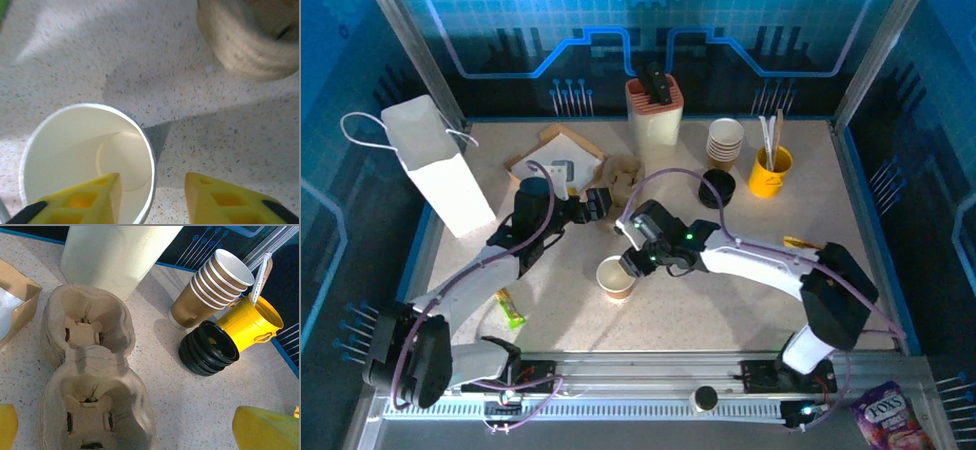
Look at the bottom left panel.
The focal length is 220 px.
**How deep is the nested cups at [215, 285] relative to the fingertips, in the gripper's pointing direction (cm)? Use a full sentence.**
In the pointing direction, the distance still to close between the jaws and the nested cups at [215, 285] is 30.8 centimeters.

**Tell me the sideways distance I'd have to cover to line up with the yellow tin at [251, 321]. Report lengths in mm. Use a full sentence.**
The TCP must translate sideways to align with the yellow tin at [251, 321], by 257 millimeters to the right.

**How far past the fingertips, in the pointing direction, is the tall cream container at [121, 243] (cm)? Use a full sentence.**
The forward distance from the fingertips along the gripper's pointing direction to the tall cream container at [121, 243] is 24.7 centimeters.

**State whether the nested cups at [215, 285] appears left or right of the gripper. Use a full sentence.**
To line up with the nested cups at [215, 285], the gripper must shift right.

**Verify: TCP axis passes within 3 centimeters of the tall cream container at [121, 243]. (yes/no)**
No

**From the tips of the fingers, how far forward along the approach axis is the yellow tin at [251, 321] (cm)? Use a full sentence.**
Depth-wise, along the approach, the yellow tin at [251, 321] lies in front of the fingers by 33.9 centimeters.

